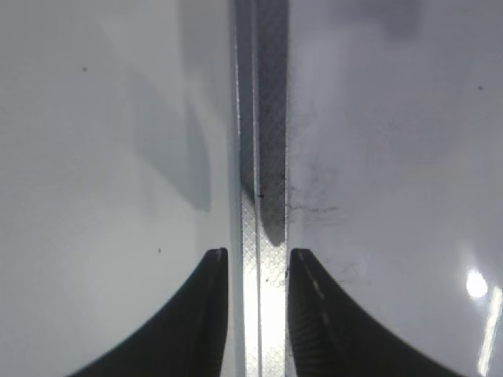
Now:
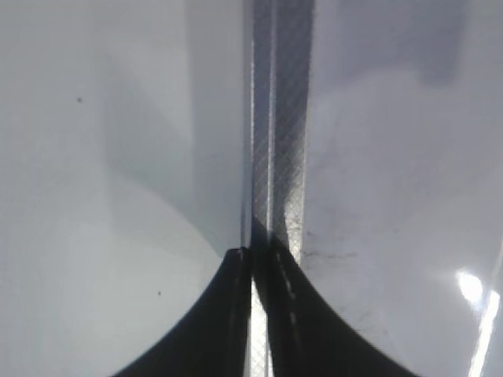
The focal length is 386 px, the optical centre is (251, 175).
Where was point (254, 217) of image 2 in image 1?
[242, 170]
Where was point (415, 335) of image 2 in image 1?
[395, 286]
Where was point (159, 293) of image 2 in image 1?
[158, 250]
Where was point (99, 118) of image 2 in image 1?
[102, 84]
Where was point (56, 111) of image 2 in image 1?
[65, 77]
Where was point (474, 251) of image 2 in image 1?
[445, 204]
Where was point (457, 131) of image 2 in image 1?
[422, 91]
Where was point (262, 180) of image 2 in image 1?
[250, 139]
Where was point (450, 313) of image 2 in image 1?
[427, 264]
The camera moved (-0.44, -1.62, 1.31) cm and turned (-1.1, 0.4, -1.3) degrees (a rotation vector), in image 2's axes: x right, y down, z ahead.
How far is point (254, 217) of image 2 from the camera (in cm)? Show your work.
Same point in image 1: (242, 170)
Lens distortion: small
Without the rotation = (242, 170) rotated by (1.1, -0.4, 1.3) degrees = (239, 162)
Disparity in y = 162 - 217 = -55 px
Pixels from centre = 162 - 175 = -13 px
Depth = (focal length * move down - pixels from centre * move ahead) / disparity = (386 * (-1.62) - (-13) * 1.31) / (-55) = (-625.32 - (-17.03)) / (-55) = -608.29 / (-55) = 11.1 cm
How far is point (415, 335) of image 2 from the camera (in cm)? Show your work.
Same point in image 1: (395, 286)
Lens distortion: small
Without the rotation = (395, 286) rotated by (1.1, -0.4, 1.3) degrees = (389, 281)
Disparity in y = 281 - 335 = -54 px
Pixels from centre = 281 - 175 = 106 px
Depth = (focal length * move down - pixels from centre * move ahead) / disparity = (386 * (-1.62) - 106 * 1.31) / (-54) = (-625.32 - 138.86) / (-54) = -764.18 / (-54) = 14.2 cm
